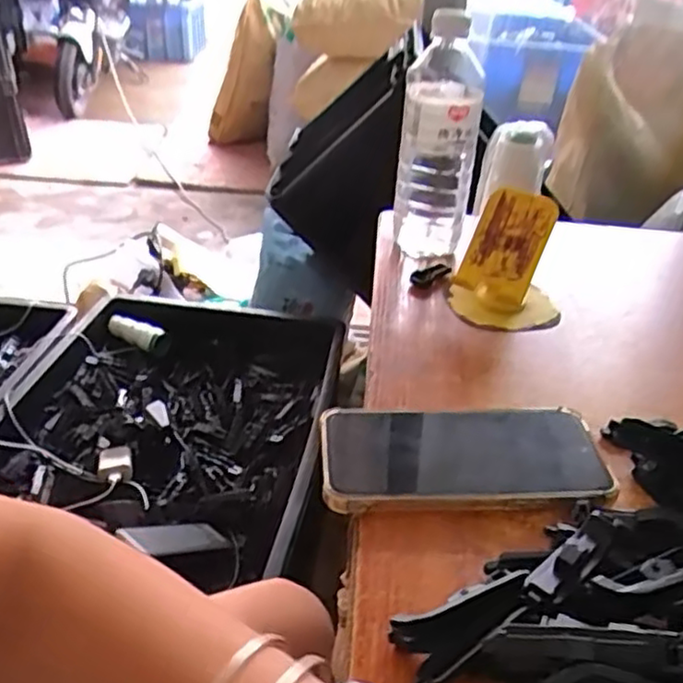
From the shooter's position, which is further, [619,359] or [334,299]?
[334,299]

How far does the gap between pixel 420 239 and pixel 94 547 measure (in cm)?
50.2

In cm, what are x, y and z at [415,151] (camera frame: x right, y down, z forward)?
(6.8, -17.5, 64.7)

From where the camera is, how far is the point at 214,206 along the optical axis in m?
2.40

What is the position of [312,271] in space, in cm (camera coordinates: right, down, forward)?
(-5.0, -11.8, 118.2)

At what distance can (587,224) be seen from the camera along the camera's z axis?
776 millimetres

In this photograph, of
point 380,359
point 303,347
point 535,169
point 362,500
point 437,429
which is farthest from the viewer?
point 303,347

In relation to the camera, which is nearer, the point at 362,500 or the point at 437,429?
the point at 362,500

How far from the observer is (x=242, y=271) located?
5.058 feet

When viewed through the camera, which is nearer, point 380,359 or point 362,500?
point 362,500

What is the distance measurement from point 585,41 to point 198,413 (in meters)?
1.55

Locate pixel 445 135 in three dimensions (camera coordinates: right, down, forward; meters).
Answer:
(0.091, -0.181, 0.619)

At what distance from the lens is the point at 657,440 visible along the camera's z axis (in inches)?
15.90

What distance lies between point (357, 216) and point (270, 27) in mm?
1936

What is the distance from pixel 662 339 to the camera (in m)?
0.58

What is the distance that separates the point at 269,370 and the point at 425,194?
52.4cm

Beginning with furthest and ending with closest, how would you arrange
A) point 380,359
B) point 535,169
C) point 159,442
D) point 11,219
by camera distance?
point 11,219, point 159,442, point 535,169, point 380,359

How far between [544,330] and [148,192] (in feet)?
6.80

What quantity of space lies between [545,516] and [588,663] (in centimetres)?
12.9

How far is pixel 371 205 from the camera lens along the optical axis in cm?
91.8

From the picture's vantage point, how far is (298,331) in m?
1.13

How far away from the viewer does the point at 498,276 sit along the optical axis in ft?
1.86

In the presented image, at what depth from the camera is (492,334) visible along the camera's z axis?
22.33 inches
